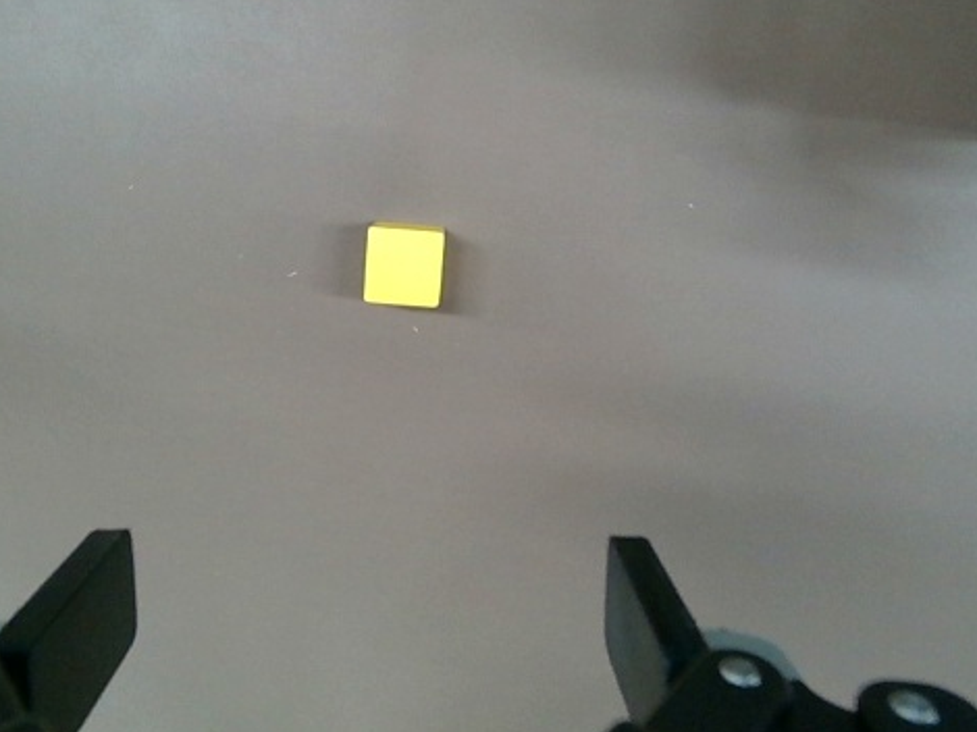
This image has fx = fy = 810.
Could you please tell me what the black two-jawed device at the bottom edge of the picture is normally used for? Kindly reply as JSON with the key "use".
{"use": "grasping and holding objects"}
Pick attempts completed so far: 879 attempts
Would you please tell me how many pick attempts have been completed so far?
So far, 879 pick attempts have been completed.
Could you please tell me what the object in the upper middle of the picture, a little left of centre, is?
A yellow cube-shaped block
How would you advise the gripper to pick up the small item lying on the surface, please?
Open the jaws around two opposite sides, then close them gently until the item is held firmly.
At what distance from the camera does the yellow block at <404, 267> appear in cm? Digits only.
52.5
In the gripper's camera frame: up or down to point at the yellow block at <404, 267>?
up
